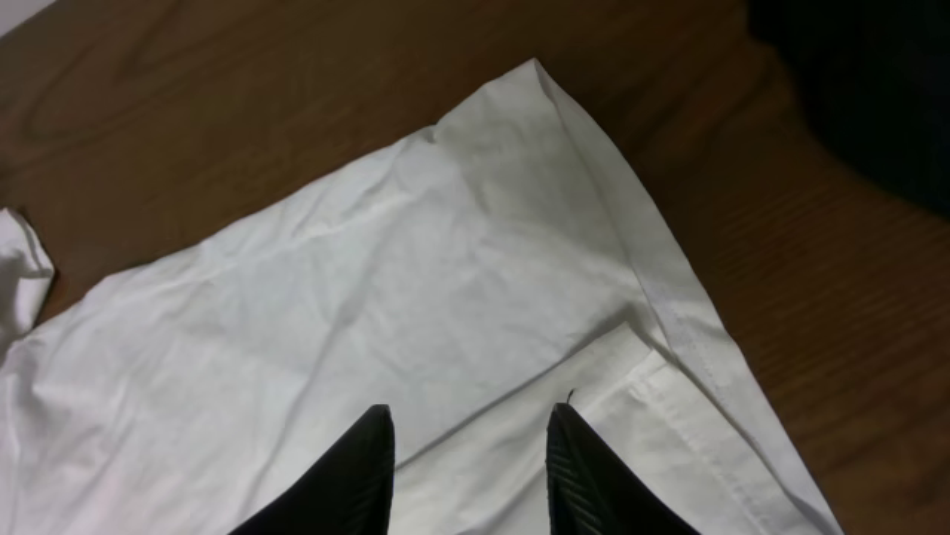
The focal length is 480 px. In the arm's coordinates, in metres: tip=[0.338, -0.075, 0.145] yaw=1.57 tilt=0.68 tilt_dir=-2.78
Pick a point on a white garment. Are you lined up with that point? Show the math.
White garment: pixel (420, 281)
Where the gripper would land, going straight down: (556, 394)
Offset right in the image ≈ -0.073 m
Offset up in the image ≈ 0.059 m
Image right, in the arm's axes = (cos(yaw), sin(yaw)) = (cos(1.57), sin(1.57)) = (0.001, 1.000)
Image up, in the arm's axes = (-sin(yaw), cos(yaw)) = (-1.000, 0.001)
Move = offset right · image right + offset up · image up = -0.073 · (0.001, 1.000) + 0.059 · (-1.000, 0.001) = (-0.059, -0.073) m
New position = tip + move = (0.338, -0.075) + (-0.059, -0.073) = (0.279, -0.148) m
Distance to move = √((-0.059)² + (-0.073)²) = 0.094 m
Lined up (within 0.02 m)? 0.094 ≥ 0.02, so no
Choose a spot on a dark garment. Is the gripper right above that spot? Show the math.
Dark garment: pixel (863, 46)
Where the gripper would land, going straight down: (556, 394)
Offset right in the image ≈ 0.136 m
Offset up in the image ≈ 0.147 m
Image right, in the arm's axes = (cos(yaw), sin(yaw)) = (cos(1.57), sin(1.57)) = (0.001, 1.000)
Image up, in the arm's axes = (-sin(yaw), cos(yaw)) = (-1.000, 0.001)
Move = offset right · image right + offset up · image up = 0.136 · (0.001, 1.000) + 0.147 · (-1.000, 0.001) = (-0.147, 0.136) m
New position = tip + move = (0.338, -0.075) + (-0.147, 0.136) = (0.191, 0.061) m
Distance to move = √((-0.147)² + 0.136²) = 0.200 m
Lined up (within 0.02 m)? 0.200 ≥ 0.02, so no
